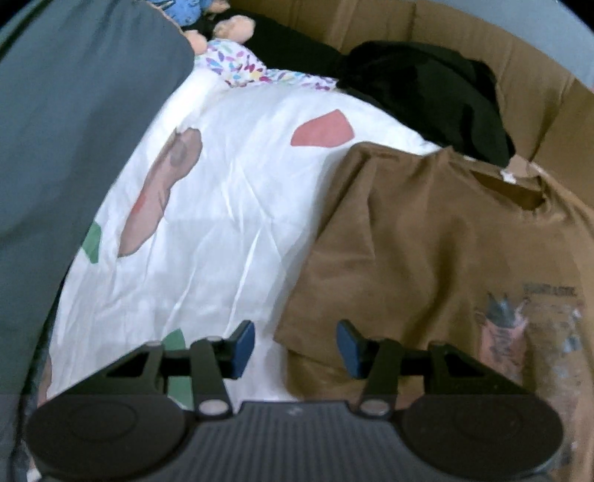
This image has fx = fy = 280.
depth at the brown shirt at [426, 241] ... 26.0 centimetres.
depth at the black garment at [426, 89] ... 28.9 centimetres.
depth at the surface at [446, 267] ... 24.4 centimetres.
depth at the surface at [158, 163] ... 27.5 centimetres.
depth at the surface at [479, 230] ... 27.0 centimetres.
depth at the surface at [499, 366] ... 20.4 centimetres.
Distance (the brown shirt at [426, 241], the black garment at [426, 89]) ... 22.1 centimetres.
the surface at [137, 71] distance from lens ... 21.0 centimetres.
